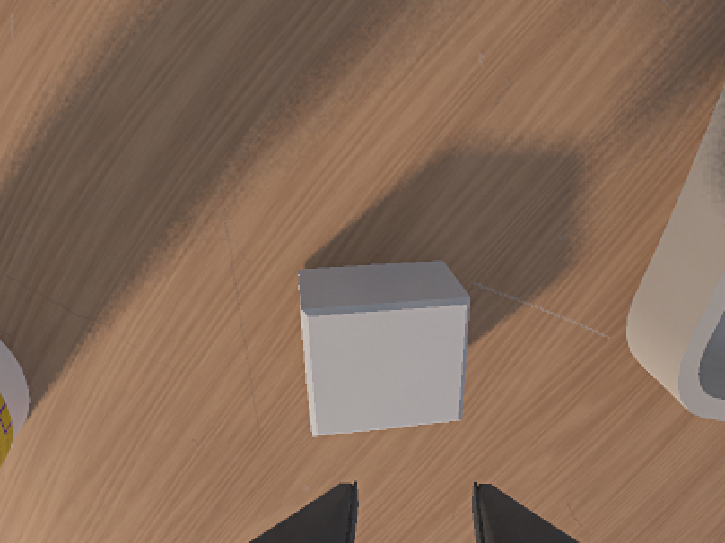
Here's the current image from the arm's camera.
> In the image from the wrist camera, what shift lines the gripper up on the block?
Shift it 0.7 cm left and 2.0 cm up.
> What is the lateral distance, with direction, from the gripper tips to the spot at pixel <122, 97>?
6.8 cm left, roughly.
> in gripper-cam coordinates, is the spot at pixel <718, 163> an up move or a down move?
Up, as the camera sees it.
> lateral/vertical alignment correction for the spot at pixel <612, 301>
Jog 6.1 cm right and 1.2 cm up.
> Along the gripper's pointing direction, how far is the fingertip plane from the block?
Estimated 2.7 cm.
